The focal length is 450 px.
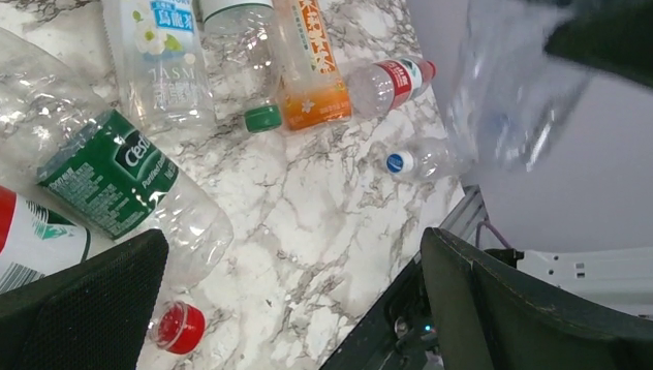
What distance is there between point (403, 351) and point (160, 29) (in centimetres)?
46.5

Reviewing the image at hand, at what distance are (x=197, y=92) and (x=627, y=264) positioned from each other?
1.474 feet

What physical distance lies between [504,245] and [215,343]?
2.193 feet

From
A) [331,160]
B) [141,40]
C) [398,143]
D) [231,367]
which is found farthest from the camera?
[398,143]

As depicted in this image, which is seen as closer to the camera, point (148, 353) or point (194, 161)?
point (148, 353)

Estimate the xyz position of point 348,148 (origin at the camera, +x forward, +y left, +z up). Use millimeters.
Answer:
(554, -27, 45)

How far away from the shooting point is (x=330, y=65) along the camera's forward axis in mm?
439

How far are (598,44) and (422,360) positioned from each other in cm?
53.4

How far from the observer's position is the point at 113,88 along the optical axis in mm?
323

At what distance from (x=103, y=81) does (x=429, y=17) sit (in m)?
0.615

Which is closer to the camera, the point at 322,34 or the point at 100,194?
the point at 100,194

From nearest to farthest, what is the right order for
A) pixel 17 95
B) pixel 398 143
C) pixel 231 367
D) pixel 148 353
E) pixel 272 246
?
1. pixel 17 95
2. pixel 148 353
3. pixel 231 367
4. pixel 272 246
5. pixel 398 143

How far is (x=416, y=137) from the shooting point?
71.4 centimetres

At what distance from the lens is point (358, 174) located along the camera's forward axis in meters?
0.562

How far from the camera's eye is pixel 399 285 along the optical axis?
1.949ft

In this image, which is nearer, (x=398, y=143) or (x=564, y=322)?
(x=564, y=322)

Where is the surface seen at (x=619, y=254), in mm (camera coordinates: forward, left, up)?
(471, -304, -73)

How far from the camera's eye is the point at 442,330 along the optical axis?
12.9 centimetres

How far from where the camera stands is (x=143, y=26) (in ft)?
0.947

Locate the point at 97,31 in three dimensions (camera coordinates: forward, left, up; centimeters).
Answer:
(32.0, 16.8, 11.2)

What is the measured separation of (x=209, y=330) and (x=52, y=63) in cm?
22.4

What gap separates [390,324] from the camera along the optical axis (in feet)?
1.833

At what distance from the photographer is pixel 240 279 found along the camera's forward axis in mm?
388
